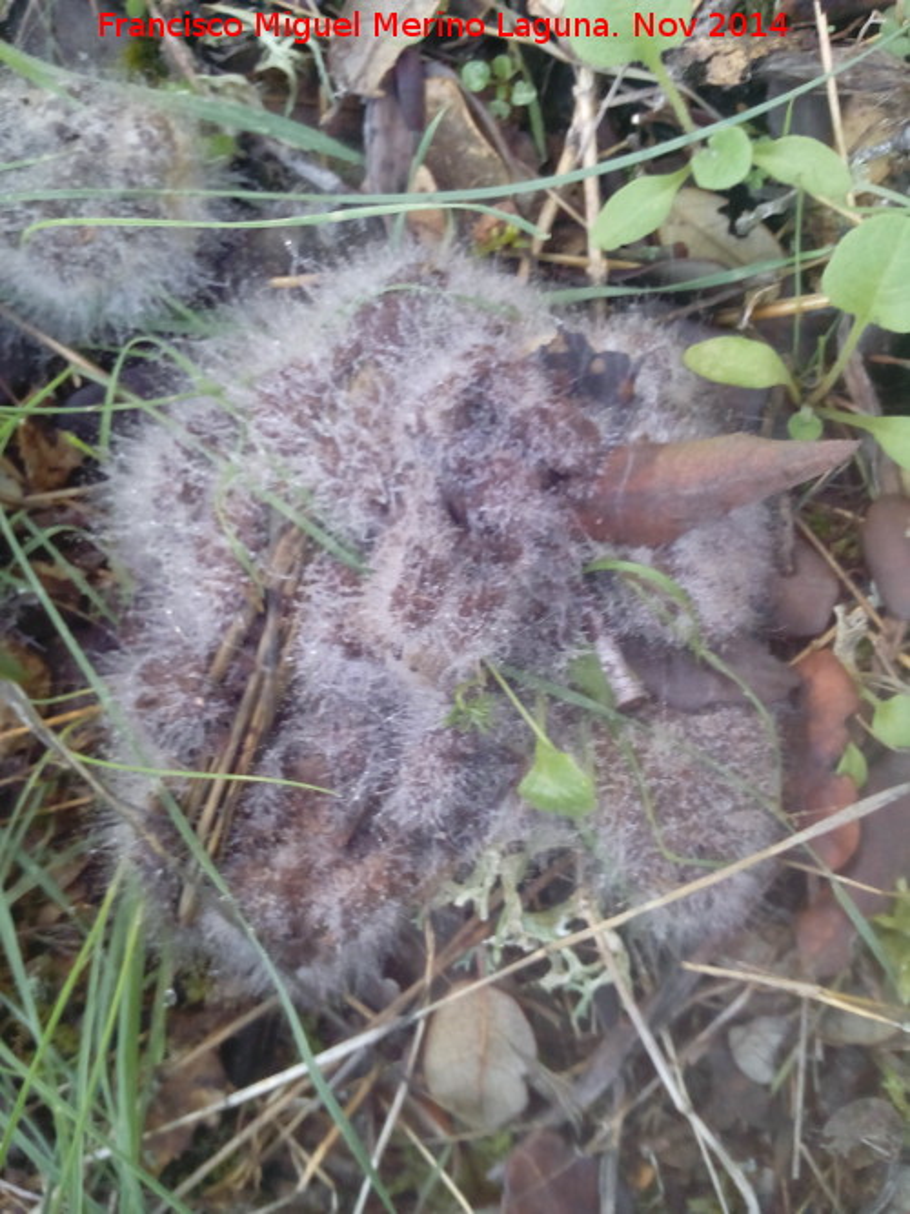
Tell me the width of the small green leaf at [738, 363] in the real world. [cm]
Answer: 0.7 centimeters.
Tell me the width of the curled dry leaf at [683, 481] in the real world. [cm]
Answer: 1.1 centimeters.
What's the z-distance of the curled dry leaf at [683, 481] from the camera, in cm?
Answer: 21.8 centimeters.
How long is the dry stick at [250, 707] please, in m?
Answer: 0.054 meters.
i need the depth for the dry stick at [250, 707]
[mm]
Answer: 226 millimeters.
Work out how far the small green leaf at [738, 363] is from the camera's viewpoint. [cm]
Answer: 22.3 centimeters.
